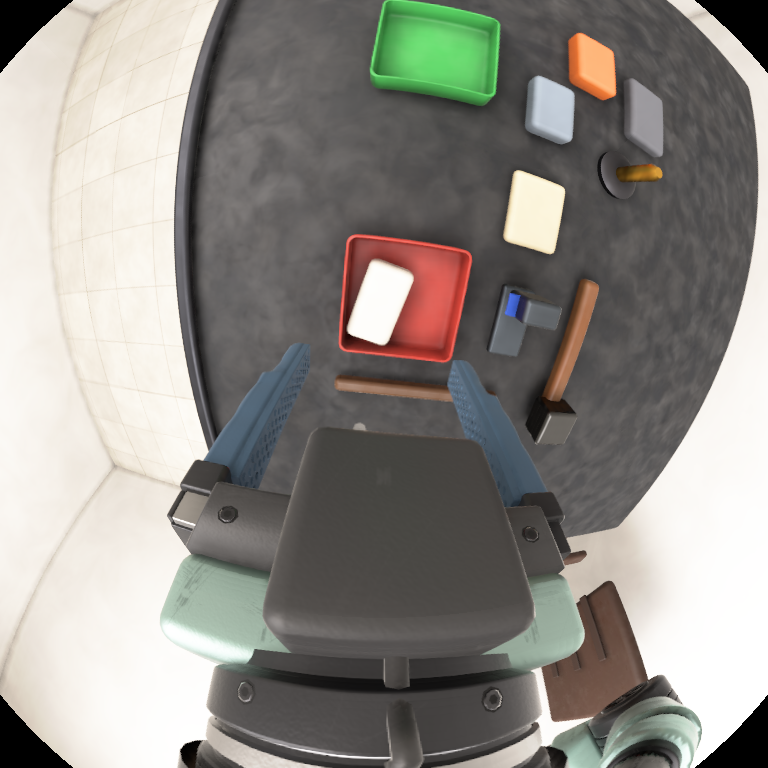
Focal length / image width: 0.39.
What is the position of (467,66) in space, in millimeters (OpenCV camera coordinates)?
(94, -359, 188)

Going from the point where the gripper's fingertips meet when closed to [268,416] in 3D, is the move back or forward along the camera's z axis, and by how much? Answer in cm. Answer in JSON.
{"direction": "back", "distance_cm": 6.7}

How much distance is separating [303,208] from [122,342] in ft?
5.23

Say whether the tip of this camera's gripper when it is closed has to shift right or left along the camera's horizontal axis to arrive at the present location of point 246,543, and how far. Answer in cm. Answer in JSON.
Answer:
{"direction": "left", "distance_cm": 2.5}

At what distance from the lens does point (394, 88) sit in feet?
0.68

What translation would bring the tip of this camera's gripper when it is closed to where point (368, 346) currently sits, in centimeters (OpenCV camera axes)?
(-1.6, -3.3, 17.8)

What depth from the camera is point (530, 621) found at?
0.077 feet

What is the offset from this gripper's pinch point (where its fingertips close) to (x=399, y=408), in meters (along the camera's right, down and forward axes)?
(0.023, 0.045, 0.245)

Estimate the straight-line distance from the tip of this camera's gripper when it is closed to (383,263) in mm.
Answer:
167

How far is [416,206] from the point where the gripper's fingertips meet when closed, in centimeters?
22.0

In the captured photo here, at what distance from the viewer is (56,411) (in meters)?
1.07

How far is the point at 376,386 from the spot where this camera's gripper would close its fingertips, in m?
0.21

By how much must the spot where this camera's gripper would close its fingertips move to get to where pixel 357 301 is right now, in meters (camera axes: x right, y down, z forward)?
(-0.027, -0.078, 0.143)

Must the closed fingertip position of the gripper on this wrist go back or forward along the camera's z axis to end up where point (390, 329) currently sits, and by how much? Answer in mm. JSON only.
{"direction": "forward", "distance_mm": 156}

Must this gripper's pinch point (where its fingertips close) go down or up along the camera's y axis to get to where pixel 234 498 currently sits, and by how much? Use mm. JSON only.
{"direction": "down", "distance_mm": 36}

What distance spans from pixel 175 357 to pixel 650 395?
1743 millimetres

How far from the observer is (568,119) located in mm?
192

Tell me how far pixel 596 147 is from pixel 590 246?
142 millimetres

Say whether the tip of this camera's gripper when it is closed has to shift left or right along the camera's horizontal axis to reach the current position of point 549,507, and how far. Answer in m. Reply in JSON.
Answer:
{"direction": "right", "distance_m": 0.051}

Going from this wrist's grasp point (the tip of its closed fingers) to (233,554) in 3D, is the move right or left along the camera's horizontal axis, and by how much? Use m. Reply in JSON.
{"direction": "left", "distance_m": 0.027}
